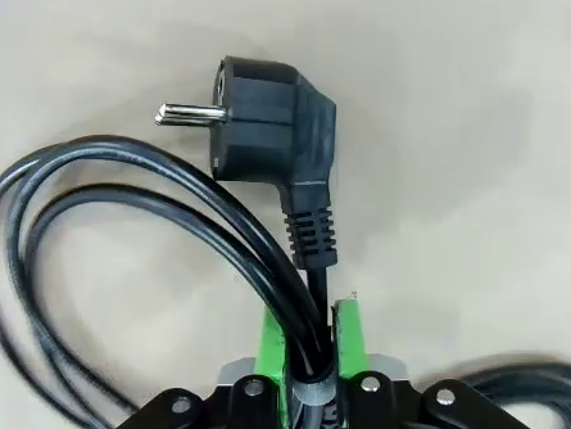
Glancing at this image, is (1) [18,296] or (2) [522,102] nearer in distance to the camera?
(2) [522,102]

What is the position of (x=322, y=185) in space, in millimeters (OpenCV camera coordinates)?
(11, -8, 134)

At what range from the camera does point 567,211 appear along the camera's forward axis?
0.169m

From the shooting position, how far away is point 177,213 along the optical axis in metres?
0.148

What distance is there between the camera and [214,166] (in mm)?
132

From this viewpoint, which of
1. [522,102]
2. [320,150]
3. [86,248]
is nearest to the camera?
[320,150]

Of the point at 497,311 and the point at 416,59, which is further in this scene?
the point at 497,311

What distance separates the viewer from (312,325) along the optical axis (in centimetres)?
13.6

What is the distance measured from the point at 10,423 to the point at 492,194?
0.283m

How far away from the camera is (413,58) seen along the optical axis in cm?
14.8

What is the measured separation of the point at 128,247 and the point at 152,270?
0.043ft

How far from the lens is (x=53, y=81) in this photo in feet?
0.495

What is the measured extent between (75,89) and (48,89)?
1.2 cm

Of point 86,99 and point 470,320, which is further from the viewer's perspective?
point 470,320

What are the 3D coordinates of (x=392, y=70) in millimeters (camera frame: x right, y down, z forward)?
(36, -49, 149)

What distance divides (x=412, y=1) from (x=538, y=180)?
8.5 centimetres

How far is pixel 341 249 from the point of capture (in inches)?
6.95

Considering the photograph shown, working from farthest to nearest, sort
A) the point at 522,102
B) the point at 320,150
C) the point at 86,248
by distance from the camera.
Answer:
the point at 86,248, the point at 522,102, the point at 320,150

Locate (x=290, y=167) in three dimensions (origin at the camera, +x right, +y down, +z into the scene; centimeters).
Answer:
(0.1, -1.3, 12.9)

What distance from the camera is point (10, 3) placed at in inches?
5.46

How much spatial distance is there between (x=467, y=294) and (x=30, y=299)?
0.623 ft

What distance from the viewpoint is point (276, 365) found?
0.384 feet

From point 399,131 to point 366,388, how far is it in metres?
0.091
